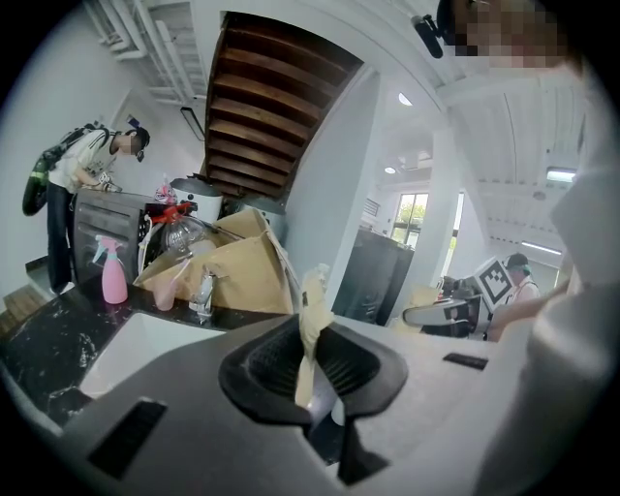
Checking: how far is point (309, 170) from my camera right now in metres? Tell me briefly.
Looking through the camera, point (309, 170) is about 1.873 m away.
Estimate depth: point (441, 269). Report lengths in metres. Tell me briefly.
Measured from the camera, point (441, 269) is 1.058 m away.
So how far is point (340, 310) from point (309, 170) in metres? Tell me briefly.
From point (340, 310) to point (309, 170) it is 1.760 m.
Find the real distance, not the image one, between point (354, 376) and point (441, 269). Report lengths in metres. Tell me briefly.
The estimated distance from point (441, 269) to point (354, 376) is 1.543 m.
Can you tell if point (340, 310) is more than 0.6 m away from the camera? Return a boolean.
true
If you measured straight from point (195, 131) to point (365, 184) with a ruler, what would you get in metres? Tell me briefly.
A straight line from point (195, 131) to point (365, 184) would be 3.500 m long.
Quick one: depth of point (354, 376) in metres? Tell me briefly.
The camera sees point (354, 376) at a depth of 0.063 m.
